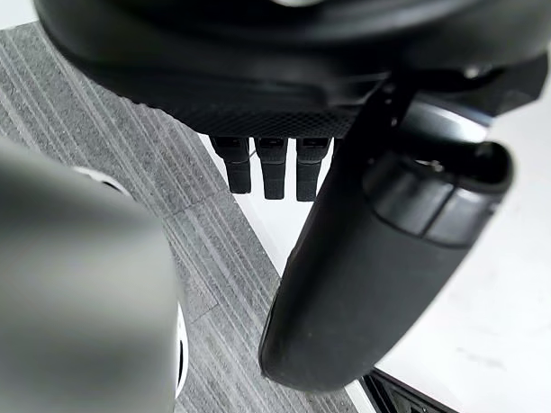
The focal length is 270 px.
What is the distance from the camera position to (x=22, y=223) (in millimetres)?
90

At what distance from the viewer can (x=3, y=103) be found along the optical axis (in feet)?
1.637

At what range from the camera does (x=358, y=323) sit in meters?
0.053

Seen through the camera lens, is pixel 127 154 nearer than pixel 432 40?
No

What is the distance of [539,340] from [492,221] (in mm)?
99

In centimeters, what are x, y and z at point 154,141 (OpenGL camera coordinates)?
(-25.1, 13.5, -58.6)

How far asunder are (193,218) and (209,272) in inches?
4.84

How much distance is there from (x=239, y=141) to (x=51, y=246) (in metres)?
0.076

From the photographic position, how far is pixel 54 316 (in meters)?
0.077

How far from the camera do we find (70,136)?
1.751 feet

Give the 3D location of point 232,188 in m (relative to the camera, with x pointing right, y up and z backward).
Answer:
(-0.025, 0.011, -0.164)

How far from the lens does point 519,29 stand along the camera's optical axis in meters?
0.040

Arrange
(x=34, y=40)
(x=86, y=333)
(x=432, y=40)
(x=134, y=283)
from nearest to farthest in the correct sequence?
1. (x=432, y=40)
2. (x=86, y=333)
3. (x=134, y=283)
4. (x=34, y=40)

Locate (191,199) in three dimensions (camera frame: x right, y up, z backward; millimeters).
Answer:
(-181, 15, -599)

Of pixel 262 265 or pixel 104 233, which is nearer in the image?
pixel 104 233

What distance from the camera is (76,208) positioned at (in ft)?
0.409

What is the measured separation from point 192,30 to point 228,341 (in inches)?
25.11

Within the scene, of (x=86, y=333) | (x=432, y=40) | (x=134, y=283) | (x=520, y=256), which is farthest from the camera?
(x=520, y=256)

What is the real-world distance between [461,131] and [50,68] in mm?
705

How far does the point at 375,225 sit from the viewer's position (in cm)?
4.2

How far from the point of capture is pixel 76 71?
0.547 metres

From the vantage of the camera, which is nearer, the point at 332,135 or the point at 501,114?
the point at 501,114

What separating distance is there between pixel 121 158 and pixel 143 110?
4.43 inches
